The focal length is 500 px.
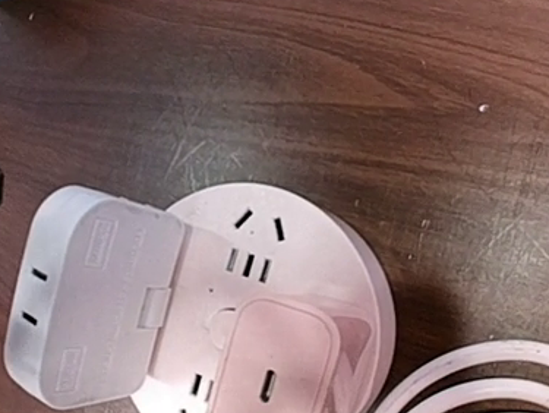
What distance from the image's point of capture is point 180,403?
163mm

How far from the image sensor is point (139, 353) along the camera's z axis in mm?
159

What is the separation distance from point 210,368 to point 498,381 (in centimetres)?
9.7

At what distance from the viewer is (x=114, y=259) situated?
0.138 meters

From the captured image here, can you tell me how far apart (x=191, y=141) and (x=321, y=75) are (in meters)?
0.064

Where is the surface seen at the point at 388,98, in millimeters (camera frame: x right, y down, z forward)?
(44, -41, 185)

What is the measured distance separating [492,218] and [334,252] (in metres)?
0.059

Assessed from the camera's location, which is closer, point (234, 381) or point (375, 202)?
point (234, 381)

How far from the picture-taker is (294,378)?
10.8cm

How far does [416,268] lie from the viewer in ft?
0.557

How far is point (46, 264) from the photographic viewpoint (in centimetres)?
12.2

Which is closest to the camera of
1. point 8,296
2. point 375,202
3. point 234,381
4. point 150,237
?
point 234,381

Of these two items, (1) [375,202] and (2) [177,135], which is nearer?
(1) [375,202]

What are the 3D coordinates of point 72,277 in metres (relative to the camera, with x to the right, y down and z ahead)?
(-0.054, 0.019, 0.124)

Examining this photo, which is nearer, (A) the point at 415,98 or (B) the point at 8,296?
(A) the point at 415,98

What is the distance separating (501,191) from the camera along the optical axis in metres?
0.163

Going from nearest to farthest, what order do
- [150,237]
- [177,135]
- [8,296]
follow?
[150,237] < [177,135] < [8,296]

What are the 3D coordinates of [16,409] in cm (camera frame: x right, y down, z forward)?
(-14.1, 11.1, 23.1)

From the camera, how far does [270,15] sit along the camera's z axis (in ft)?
0.700

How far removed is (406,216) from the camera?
0.574ft

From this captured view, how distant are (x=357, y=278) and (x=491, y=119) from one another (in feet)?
0.260

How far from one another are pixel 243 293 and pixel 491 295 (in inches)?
3.32
